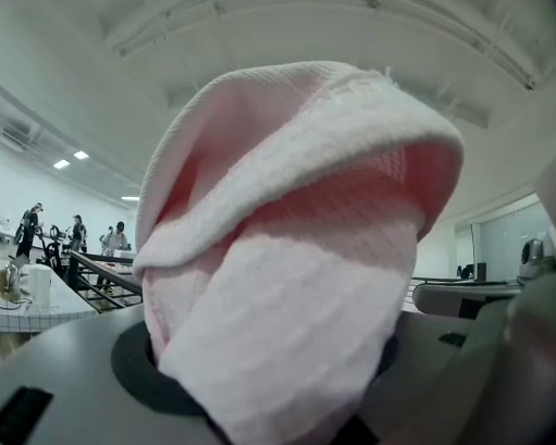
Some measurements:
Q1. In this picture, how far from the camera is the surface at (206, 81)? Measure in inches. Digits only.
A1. 69.0

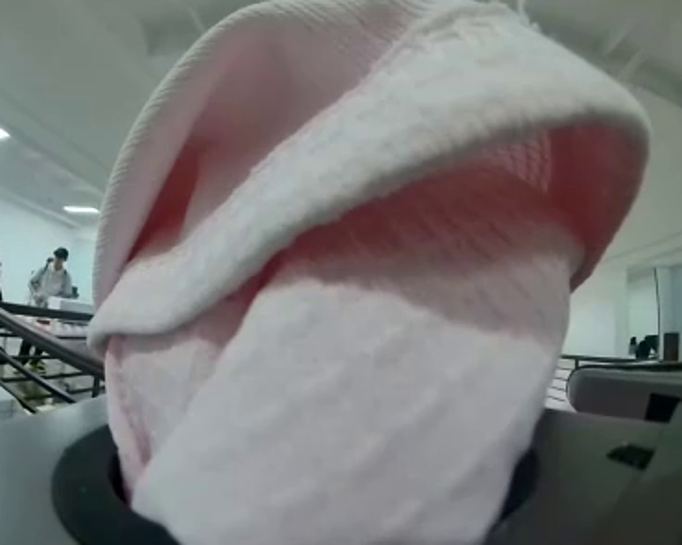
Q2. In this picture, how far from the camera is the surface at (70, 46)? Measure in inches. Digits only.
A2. 42.3

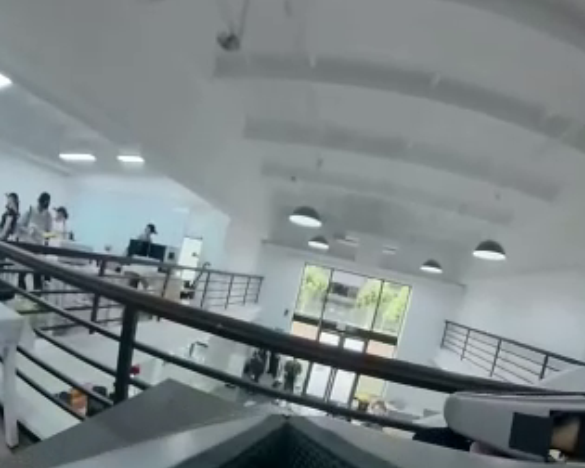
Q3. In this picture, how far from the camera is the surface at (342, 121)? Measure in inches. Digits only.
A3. 167.8

